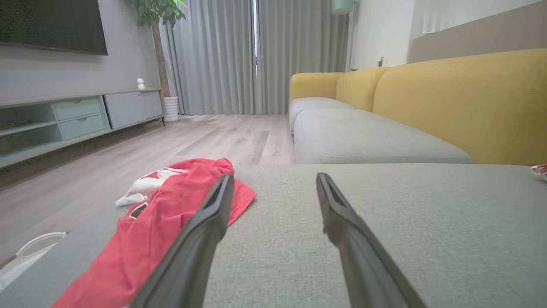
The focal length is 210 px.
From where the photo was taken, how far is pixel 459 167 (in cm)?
47.9

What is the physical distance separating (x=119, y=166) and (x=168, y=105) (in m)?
1.759

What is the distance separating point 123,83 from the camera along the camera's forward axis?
248.4cm

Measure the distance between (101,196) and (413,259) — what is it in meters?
1.408

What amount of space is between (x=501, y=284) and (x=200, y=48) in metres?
4.070

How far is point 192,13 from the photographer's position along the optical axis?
323.6cm

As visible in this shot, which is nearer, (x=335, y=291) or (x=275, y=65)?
(x=335, y=291)

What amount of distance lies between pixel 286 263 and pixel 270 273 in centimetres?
2.1

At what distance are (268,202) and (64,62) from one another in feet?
8.313

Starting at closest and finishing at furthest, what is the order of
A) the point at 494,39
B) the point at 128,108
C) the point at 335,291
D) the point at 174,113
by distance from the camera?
the point at 335,291 < the point at 494,39 < the point at 128,108 < the point at 174,113

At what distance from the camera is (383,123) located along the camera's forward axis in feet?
3.395

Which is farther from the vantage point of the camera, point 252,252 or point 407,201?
point 407,201

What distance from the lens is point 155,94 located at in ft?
8.474

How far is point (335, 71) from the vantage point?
344.1 cm

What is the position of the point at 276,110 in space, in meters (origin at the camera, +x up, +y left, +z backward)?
(0.937, -0.057, -3.699)

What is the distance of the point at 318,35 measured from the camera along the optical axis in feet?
10.720

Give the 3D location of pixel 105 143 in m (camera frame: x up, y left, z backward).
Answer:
(0.208, 1.718, -2.083)

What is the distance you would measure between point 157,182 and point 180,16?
129.05 inches

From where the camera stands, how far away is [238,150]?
180.7 centimetres

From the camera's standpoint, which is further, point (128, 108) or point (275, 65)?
point (275, 65)

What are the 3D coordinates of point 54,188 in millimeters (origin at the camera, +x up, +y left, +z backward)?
(-151, 1298, -1178)

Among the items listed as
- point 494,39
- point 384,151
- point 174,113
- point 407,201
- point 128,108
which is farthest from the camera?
point 174,113

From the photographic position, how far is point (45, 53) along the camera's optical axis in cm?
158.9
